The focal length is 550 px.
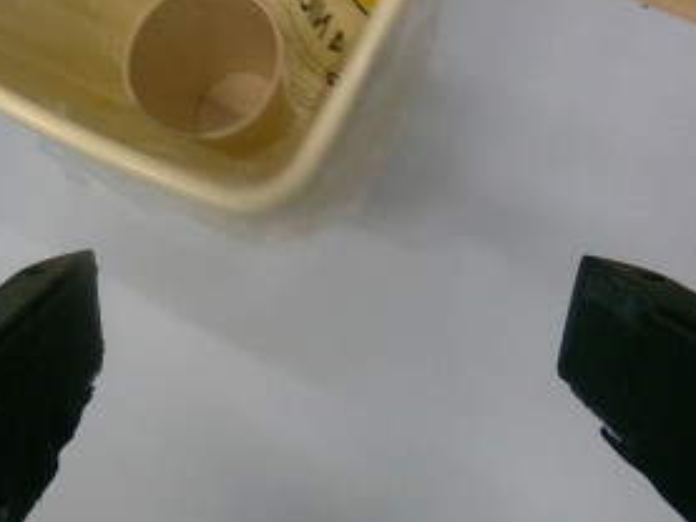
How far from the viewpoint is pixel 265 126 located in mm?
272

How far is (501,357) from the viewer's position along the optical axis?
318 mm

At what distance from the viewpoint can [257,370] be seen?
1.029 ft

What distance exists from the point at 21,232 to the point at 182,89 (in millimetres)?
137

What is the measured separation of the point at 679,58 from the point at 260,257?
261mm

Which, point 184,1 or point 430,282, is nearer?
point 184,1

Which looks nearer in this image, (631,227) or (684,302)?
(684,302)

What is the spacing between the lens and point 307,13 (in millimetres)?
303

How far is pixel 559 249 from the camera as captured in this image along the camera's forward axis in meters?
0.322

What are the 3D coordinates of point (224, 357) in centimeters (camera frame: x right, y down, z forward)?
(-7.2, 5.7, 31.3)

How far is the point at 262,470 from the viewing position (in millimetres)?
311

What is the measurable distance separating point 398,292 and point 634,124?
0.162 metres

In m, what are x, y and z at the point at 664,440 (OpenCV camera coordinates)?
(0.042, 0.024, 0.079)

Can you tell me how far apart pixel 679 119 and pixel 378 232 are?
178 millimetres

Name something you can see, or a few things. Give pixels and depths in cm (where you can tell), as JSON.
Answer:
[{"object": "cup", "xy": [207, 61], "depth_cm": 29.1}, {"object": "tub", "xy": [121, 131]}]

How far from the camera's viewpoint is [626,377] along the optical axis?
8.5 cm

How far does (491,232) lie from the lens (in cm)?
32.2

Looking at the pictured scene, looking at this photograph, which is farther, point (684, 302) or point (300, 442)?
point (300, 442)
